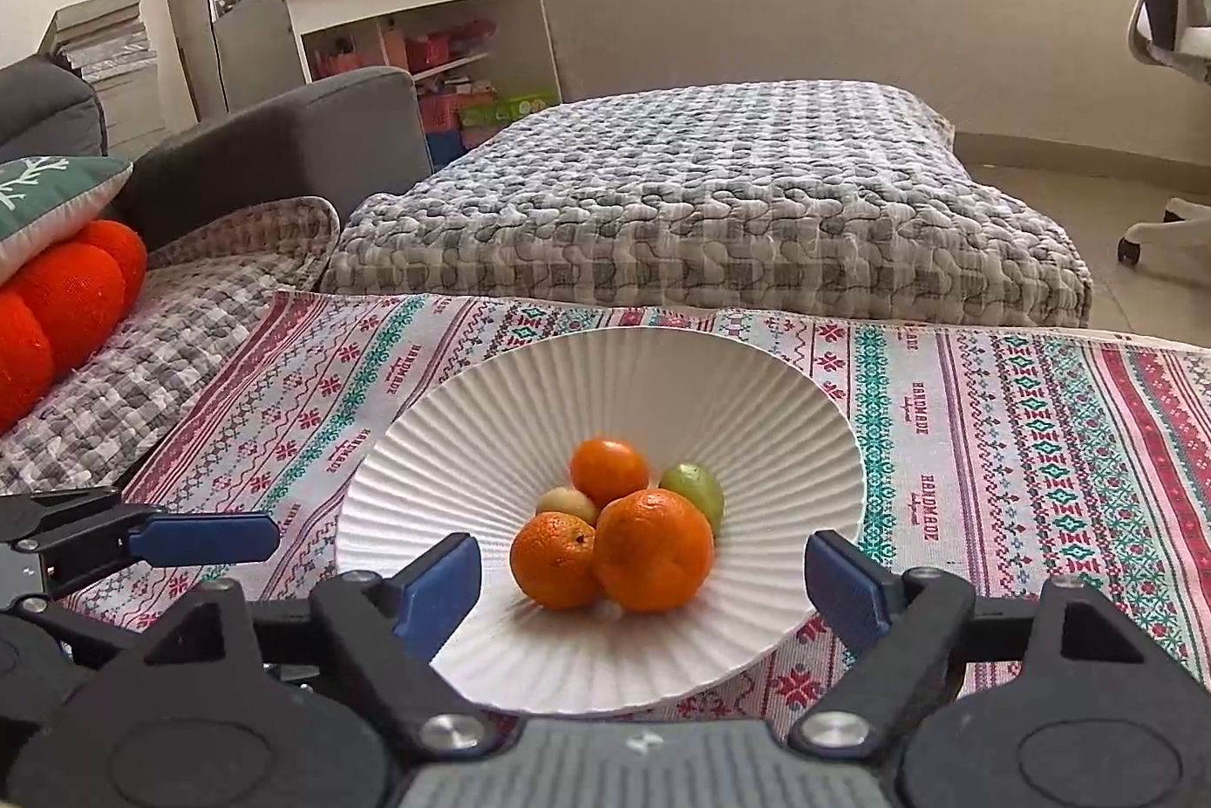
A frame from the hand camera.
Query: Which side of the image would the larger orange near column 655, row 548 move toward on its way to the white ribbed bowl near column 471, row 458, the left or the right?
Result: left
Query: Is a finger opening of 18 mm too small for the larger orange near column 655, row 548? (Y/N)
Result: Y
